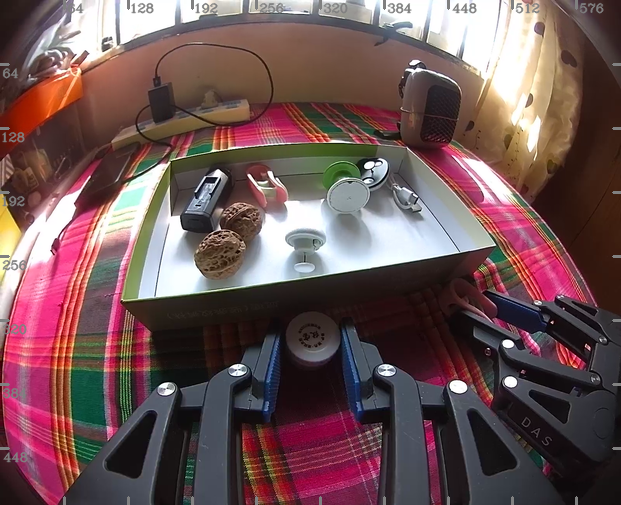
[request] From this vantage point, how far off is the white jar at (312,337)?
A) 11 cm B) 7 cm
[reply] A
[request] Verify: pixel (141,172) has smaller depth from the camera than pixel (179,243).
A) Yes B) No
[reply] B
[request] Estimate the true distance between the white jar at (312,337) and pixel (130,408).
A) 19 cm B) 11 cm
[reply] B
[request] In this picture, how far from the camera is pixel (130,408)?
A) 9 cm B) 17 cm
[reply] A
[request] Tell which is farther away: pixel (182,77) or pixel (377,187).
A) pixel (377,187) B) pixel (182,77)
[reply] B
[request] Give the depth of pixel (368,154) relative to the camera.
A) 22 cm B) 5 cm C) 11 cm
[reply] A
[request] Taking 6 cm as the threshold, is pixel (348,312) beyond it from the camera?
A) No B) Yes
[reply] B
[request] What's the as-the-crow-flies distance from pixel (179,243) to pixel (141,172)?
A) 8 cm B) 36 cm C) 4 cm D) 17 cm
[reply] D
